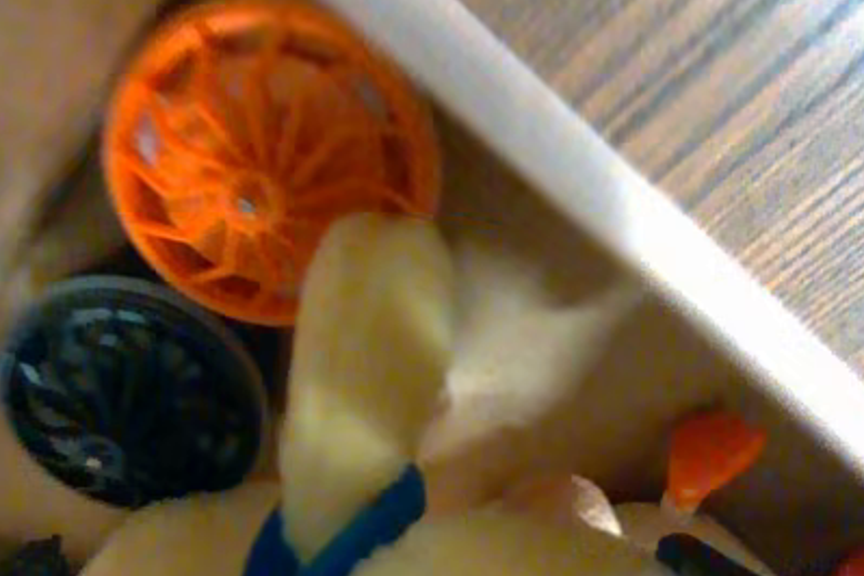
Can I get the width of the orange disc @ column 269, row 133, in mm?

roughly 48 mm

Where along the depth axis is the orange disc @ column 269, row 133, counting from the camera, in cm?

About 10.7 cm.

